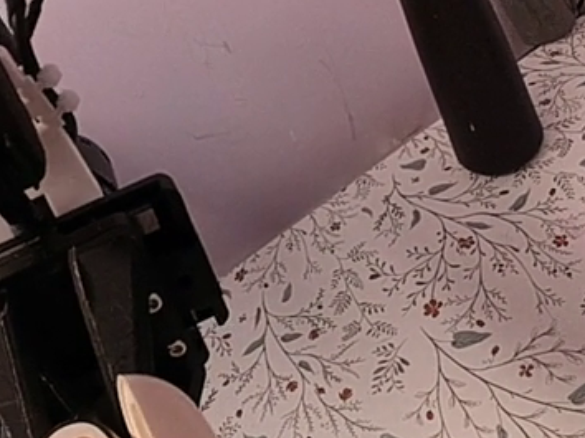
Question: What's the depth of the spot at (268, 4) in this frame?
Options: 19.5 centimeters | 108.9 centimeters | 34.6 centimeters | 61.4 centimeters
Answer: 61.4 centimeters

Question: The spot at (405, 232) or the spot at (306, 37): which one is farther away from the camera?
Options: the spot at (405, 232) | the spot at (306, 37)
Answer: the spot at (306, 37)

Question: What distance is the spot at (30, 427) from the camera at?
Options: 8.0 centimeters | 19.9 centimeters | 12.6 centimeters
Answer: 12.6 centimeters

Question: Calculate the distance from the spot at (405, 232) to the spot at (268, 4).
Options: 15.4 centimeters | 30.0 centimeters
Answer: 30.0 centimeters

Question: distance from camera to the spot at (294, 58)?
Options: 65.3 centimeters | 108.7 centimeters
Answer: 65.3 centimeters

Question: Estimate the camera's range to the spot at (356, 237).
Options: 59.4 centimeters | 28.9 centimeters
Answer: 59.4 centimeters

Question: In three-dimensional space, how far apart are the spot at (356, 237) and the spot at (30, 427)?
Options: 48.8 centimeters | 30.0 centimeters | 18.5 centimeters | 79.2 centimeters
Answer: 48.8 centimeters

